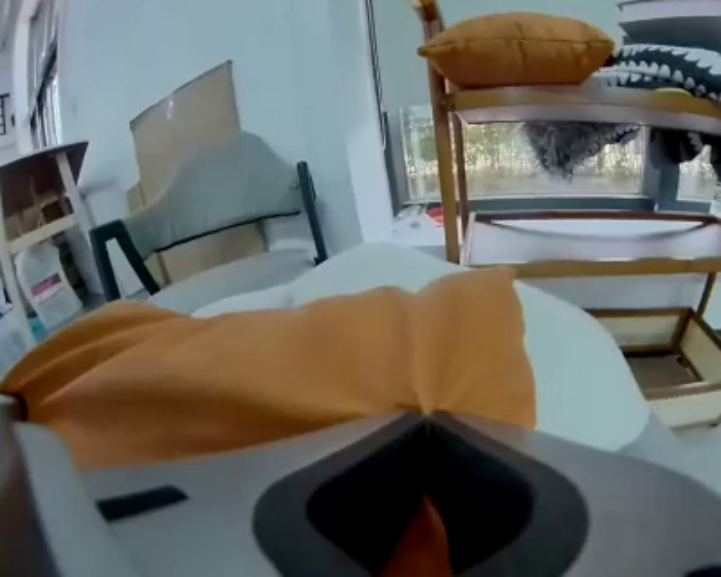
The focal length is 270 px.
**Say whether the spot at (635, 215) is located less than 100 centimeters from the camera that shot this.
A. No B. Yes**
B

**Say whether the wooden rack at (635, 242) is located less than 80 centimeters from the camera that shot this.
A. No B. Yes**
B

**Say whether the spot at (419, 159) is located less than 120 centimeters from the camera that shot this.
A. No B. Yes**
B

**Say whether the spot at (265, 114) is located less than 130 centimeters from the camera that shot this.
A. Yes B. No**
A

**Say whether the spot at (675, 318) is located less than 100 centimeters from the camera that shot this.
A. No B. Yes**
B

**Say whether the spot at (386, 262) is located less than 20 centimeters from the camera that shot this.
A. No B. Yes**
A

